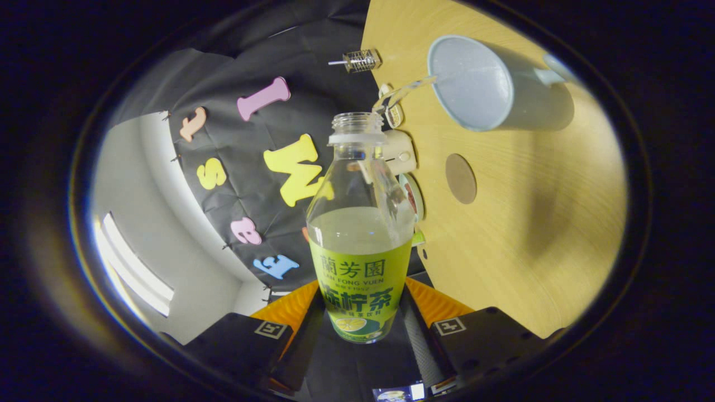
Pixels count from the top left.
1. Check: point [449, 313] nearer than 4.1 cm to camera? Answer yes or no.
no
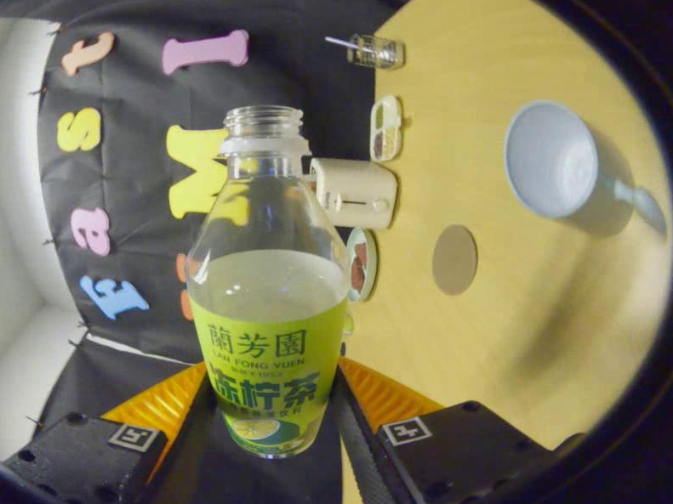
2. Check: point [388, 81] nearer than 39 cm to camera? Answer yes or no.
no
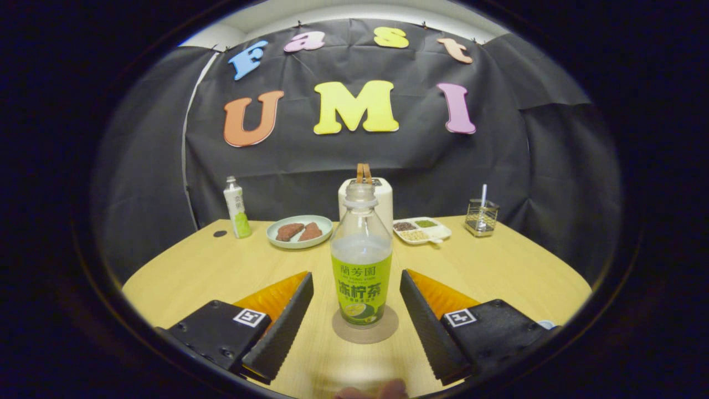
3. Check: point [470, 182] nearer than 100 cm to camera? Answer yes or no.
yes
